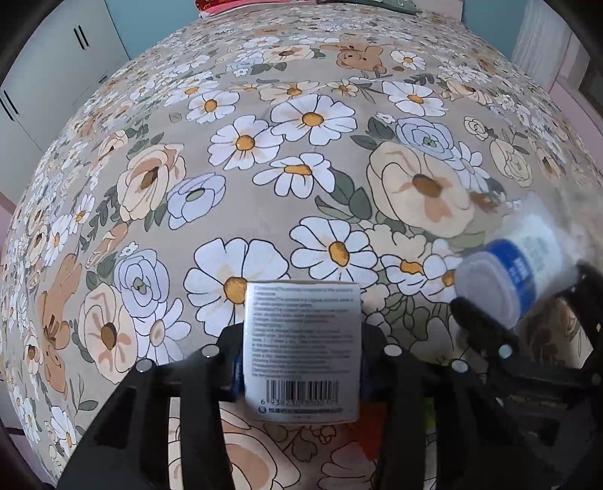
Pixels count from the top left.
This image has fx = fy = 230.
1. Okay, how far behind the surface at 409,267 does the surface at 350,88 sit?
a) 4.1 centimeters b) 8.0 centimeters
b)
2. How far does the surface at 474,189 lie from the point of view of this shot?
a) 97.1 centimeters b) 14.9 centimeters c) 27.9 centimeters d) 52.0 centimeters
b)
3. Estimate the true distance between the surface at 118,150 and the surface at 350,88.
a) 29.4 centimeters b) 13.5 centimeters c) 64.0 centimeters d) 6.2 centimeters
a)
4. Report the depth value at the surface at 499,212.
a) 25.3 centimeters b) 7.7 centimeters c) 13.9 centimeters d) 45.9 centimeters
c)
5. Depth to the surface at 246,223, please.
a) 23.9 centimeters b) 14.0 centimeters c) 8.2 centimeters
b)
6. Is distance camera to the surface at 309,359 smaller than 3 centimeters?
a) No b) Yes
a)
